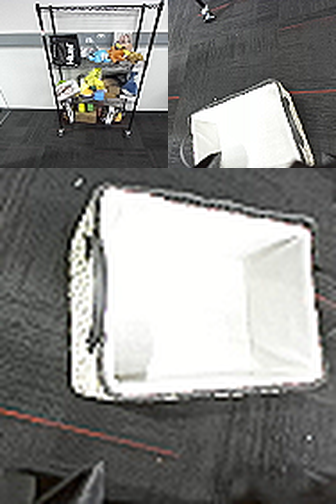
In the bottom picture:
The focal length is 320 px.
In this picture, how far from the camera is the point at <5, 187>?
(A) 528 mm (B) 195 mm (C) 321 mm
(A)
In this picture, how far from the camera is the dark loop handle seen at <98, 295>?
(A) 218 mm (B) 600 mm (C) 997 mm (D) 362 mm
(D)
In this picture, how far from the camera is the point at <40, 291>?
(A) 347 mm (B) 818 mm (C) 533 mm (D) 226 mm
(C)
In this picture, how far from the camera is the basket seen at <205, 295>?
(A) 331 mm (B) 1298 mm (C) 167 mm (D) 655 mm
(D)
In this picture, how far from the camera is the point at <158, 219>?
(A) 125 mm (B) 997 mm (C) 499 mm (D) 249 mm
(C)
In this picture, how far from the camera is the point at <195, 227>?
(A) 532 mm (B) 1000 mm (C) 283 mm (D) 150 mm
(A)
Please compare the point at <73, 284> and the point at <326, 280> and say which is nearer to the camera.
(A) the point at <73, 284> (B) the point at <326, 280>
(A)
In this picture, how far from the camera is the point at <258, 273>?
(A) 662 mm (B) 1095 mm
(A)
